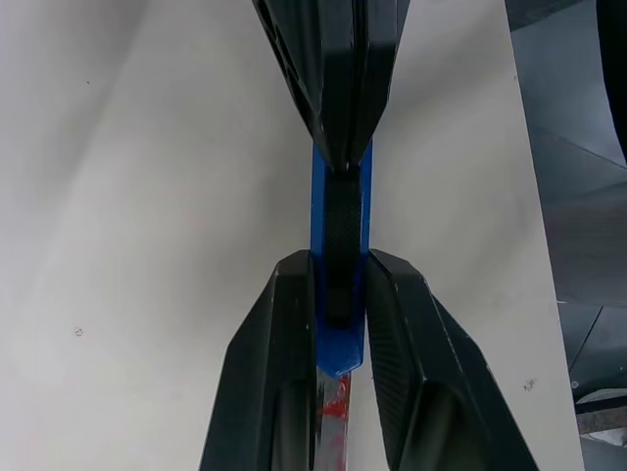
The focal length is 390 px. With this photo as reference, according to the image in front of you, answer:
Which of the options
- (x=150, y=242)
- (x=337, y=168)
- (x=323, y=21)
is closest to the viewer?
(x=323, y=21)

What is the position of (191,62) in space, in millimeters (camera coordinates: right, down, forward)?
(-38, -55, 120)

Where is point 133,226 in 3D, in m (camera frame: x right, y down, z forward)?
(-0.056, -0.003, 0.119)

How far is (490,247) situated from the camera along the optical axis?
110 millimetres

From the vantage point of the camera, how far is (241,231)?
115 mm

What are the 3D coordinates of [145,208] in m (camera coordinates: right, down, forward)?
(-0.052, -0.009, 0.119)

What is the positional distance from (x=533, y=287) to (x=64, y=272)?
0.143 metres

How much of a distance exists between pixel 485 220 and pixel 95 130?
0.409 ft

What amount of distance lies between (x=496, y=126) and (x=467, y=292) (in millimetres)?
49

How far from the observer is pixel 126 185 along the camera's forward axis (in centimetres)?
12.1

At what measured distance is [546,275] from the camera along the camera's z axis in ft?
0.365

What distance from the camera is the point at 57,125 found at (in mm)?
126

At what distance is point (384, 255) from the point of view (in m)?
0.093

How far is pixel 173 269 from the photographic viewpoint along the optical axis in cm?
11.6

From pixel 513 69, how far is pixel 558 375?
0.090m

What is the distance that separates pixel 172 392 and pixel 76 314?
0.129ft

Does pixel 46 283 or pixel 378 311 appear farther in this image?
pixel 46 283

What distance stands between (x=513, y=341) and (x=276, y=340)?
0.079 m

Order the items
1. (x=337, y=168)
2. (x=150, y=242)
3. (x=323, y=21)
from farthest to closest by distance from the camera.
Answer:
(x=150, y=242)
(x=337, y=168)
(x=323, y=21)

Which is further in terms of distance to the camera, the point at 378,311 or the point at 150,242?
the point at 150,242

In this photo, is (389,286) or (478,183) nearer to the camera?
(389,286)

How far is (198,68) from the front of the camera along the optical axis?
11.9 cm

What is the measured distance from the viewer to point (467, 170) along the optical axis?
0.110m
